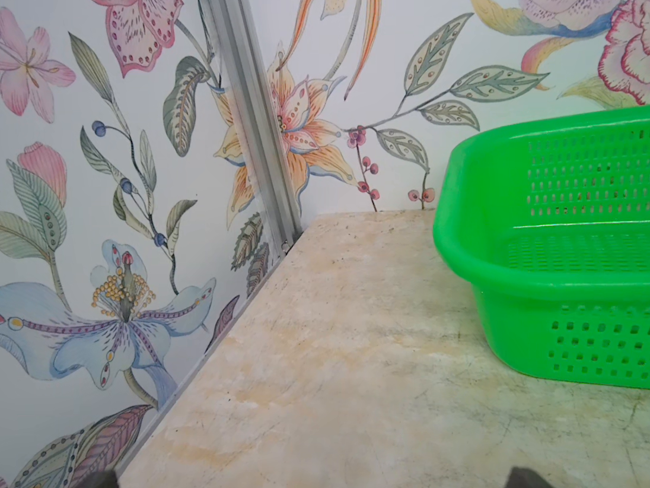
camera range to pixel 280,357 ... 332 millimetres
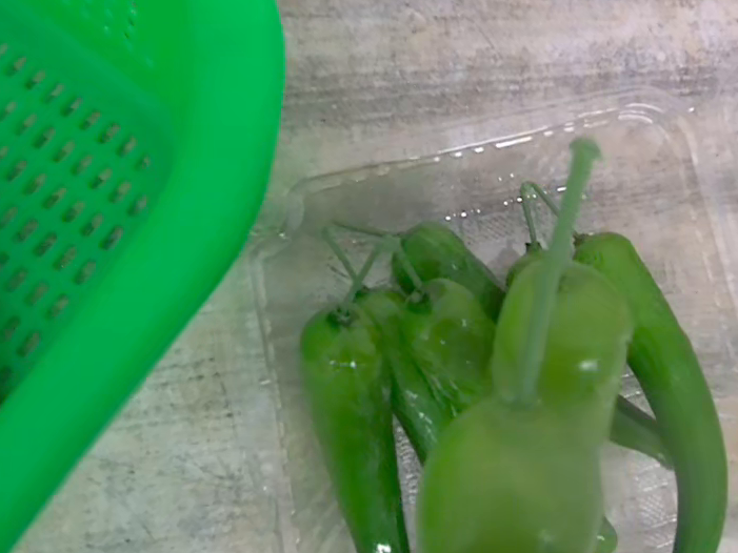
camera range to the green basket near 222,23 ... 141 millimetres
